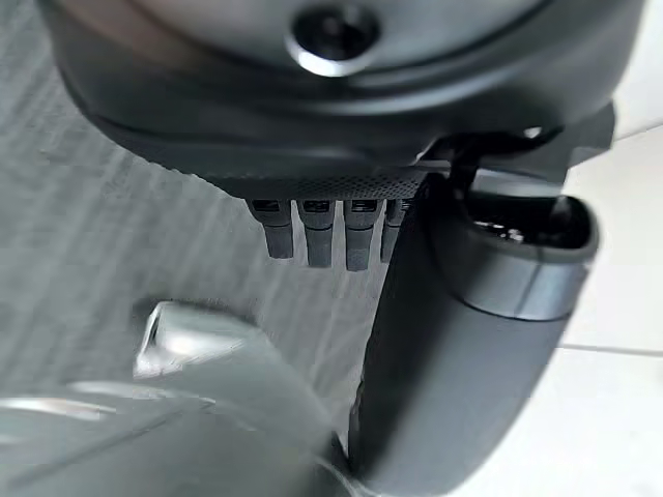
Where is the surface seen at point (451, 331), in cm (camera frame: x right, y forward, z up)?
(2.1, 6.1, -1.4)

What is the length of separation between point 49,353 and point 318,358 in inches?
17.59

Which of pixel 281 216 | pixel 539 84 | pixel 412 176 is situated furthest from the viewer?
pixel 281 216

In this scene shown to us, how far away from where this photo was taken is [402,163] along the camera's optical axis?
0.196ft

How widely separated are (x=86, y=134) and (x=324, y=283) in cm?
49.6

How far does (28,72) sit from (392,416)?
741 mm

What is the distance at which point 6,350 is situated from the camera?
0.445m

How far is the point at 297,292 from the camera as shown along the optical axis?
2.183 feet

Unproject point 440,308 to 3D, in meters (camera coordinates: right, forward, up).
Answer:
(0.018, 0.060, -0.009)

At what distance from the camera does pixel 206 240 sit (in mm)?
583

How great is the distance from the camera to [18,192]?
467mm

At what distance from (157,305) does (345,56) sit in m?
0.599

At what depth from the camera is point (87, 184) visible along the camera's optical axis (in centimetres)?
50.5

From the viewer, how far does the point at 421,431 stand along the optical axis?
7.6cm

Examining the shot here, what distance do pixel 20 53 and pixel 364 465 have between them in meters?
0.759

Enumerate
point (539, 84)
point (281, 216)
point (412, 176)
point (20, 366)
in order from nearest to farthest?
point (539, 84), point (412, 176), point (281, 216), point (20, 366)

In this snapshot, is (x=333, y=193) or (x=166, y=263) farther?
(x=166, y=263)

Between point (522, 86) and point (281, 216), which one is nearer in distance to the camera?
point (522, 86)

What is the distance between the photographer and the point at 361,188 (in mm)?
80

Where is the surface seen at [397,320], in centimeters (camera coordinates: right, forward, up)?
(1.1, 6.9, -1.3)

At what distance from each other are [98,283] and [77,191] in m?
0.151

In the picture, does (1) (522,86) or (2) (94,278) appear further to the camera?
(2) (94,278)

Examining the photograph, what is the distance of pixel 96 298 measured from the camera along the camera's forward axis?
501 mm
